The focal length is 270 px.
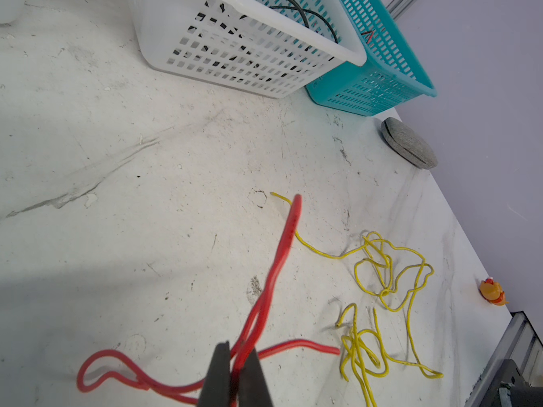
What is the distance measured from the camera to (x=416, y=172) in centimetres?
61.4

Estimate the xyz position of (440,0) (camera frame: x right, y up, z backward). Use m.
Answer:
(0.398, 0.457, -0.720)

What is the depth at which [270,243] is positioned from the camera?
257 millimetres

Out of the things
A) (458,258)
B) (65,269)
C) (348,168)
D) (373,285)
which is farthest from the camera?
(458,258)

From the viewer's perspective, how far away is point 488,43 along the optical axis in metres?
0.665

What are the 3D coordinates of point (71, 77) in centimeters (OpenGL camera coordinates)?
(-15.6, 9.2, -19.4)

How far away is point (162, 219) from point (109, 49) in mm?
157

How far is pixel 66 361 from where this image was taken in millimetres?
128

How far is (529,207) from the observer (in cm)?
63.5

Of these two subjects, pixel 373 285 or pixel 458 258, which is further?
pixel 458 258

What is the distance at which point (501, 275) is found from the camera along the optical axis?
2.193 ft

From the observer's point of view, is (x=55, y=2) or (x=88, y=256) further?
(x=55, y=2)

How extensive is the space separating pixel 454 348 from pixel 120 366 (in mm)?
423

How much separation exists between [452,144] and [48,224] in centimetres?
81.0

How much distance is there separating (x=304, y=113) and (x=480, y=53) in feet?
1.710

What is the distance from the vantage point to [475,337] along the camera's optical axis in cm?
45.0

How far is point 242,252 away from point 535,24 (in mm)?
759

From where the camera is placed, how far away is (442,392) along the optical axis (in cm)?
33.3

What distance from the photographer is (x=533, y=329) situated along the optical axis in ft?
2.093

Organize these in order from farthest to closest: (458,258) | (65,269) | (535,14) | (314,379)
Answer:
1. (535,14)
2. (458,258)
3. (314,379)
4. (65,269)

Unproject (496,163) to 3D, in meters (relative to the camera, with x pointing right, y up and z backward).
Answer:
(0.481, 0.082, -0.665)

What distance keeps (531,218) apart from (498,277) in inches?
5.26

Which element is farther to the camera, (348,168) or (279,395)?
(348,168)
